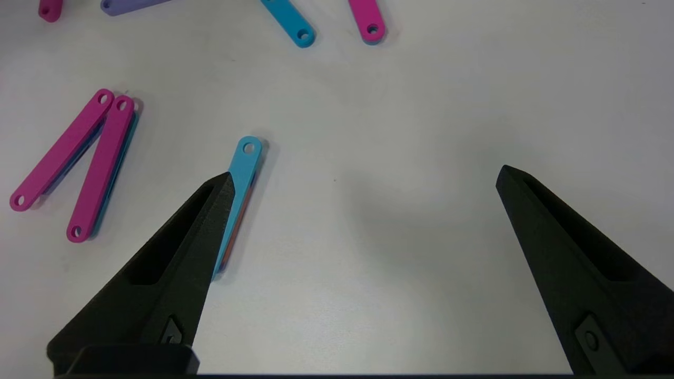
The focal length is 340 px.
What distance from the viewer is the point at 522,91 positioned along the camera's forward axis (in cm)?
25.5

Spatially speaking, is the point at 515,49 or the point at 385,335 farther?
the point at 515,49

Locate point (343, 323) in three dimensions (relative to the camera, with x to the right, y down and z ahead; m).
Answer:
(0.003, 0.092, 0.243)

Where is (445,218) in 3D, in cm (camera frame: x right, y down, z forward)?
(7.6, 1.7, 24.6)

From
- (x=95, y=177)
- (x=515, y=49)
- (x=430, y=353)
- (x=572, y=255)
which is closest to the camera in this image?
(x=572, y=255)

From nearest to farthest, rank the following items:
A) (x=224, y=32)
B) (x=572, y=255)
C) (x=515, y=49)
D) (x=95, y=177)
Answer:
(x=572, y=255), (x=515, y=49), (x=95, y=177), (x=224, y=32)

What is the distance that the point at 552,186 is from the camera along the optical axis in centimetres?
24.0

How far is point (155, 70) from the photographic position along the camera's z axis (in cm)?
30.9

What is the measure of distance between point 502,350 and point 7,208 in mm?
424

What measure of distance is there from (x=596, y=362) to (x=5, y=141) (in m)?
0.453

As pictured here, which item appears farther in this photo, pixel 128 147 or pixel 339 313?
pixel 128 147

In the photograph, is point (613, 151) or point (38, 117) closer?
point (613, 151)

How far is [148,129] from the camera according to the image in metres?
0.298

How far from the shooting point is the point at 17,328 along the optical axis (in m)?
0.282

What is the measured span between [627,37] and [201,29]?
34.5 cm

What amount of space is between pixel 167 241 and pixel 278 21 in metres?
0.263

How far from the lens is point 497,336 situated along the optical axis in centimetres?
22.6

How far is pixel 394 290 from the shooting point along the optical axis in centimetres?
24.2

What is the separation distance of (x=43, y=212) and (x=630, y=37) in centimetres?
49.5

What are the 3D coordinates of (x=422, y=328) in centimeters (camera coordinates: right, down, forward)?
(5.7, 9.2, 23.4)

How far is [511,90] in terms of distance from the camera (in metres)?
0.256

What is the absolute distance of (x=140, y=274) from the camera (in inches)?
3.20

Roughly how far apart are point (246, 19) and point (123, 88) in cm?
12.9
